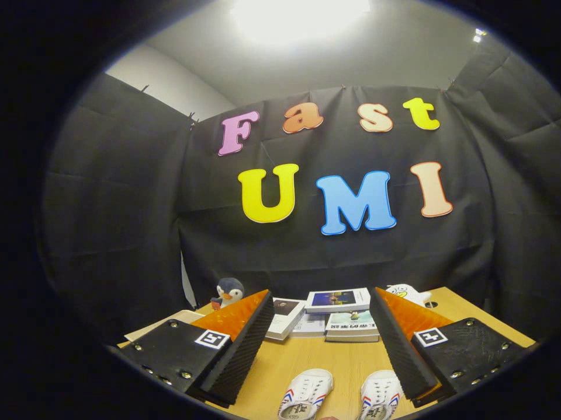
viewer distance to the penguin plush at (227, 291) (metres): 0.605
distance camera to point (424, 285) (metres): 0.642
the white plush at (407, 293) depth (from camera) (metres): 0.418
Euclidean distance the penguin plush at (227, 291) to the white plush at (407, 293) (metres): 0.590
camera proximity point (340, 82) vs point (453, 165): point (453, 165)
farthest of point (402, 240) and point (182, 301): point (182, 301)
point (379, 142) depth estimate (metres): 0.830
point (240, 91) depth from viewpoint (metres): 1.946
